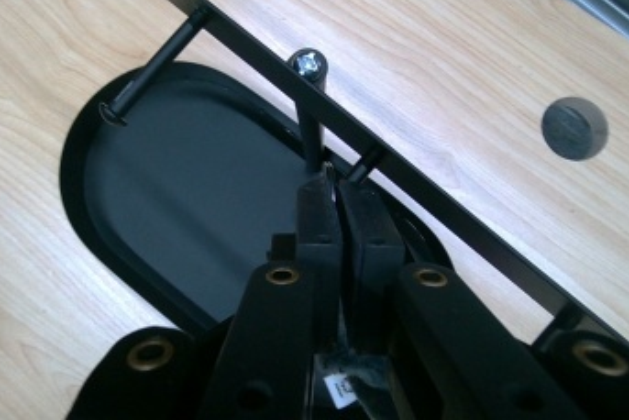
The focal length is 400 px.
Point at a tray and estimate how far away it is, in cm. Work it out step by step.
Pixel: (77, 180)
Opposite edges: (114, 271), (244, 89)
Size in pixels = √((244 - 114)² + (271 - 89)²) = 224 px
Physical size ≈ 16.6 cm
Depth = focal length · physical size / size in pixels = 400 · 16.6 / 224 = 29.6 cm
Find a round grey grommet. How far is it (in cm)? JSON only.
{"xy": [574, 125], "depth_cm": 30.1}
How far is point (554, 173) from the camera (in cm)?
29.6
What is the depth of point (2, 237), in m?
0.298
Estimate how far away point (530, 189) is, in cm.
29.5
